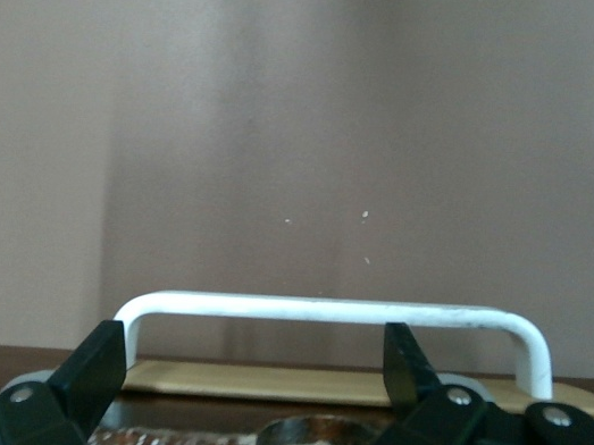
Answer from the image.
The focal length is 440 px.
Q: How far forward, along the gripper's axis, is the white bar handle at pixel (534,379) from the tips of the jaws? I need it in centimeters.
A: 1.1 centimeters
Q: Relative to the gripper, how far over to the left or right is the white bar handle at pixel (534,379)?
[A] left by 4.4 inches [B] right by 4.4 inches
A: B
